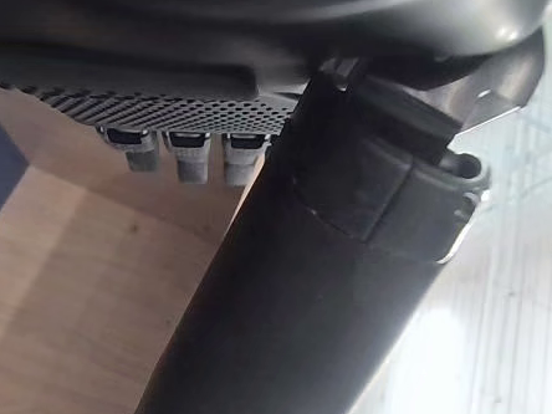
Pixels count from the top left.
How far does the camera sit from the spot at <290, 412> (centimetres)?
=> 6.0 centimetres.
Does the spot at <187, 117> sit beyond the 20 centimetres mark from the camera?
=> No.
Please report the distance between the lens and the spot at <261, 394>. In centimetres, please.
=> 5.9 centimetres.
How far is the spot at <261, 394> to the spot at <187, 117> (centimetres)?
=> 6.0 centimetres.
distance camera the spot at <71, 306>
In centimetres, please.
=> 49.2 centimetres.
Is the gap between the camera and the spot at <289, 408> smaller than 2 centimetres?
=> No.
Depth reading at the spot at <225, 333> (centimetres)?
=> 5.9 centimetres.
